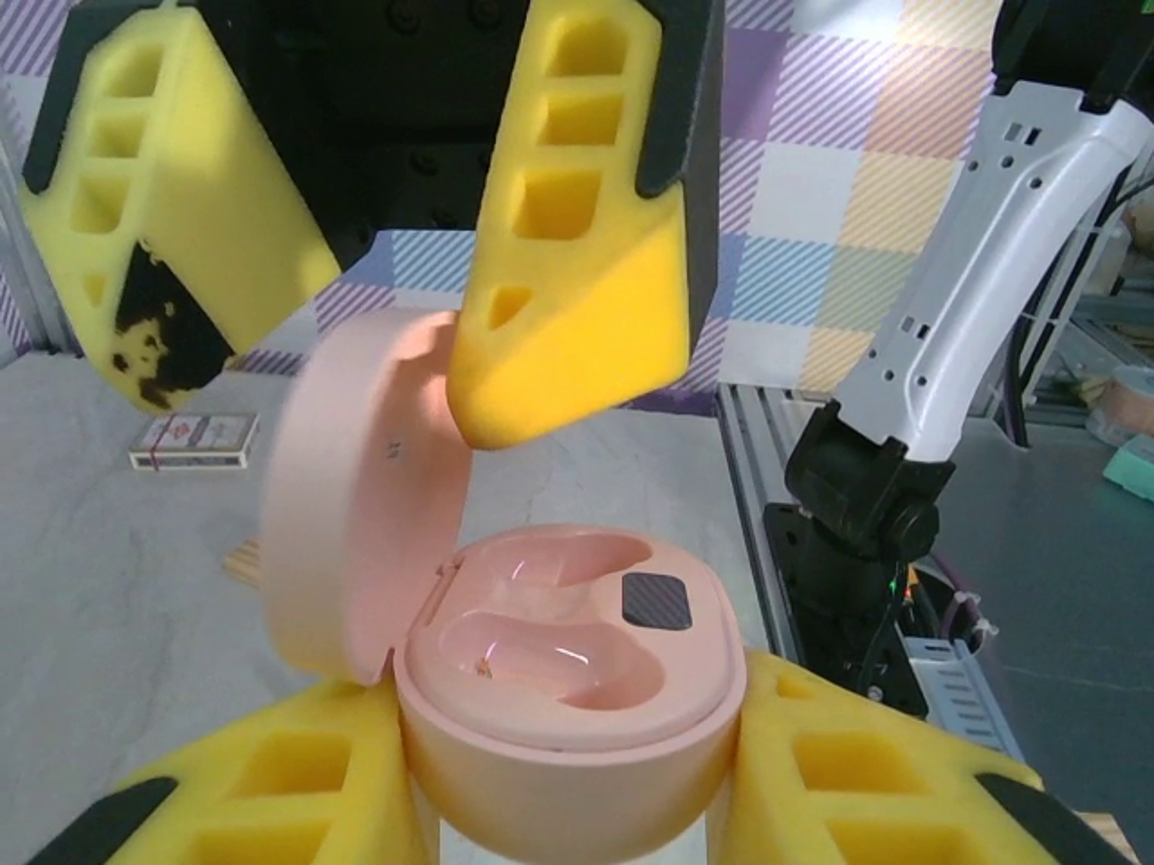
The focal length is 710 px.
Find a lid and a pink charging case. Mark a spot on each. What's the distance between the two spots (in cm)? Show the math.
Lid: at (370, 467), depth ~ 6.4 cm
Pink charging case: at (567, 665), depth ~ 7.6 cm
Difference in the image plane ~ 2.8 cm
Depth difference = 7.6 - 6.4 = 1.2 cm
Distance = sqrt(difference in the image plane**2 + depth difference**2) = sqrt(2.8**2 + 1.2**2) = 3.0 cm
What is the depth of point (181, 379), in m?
0.11
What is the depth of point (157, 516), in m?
0.53
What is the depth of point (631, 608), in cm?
8.2
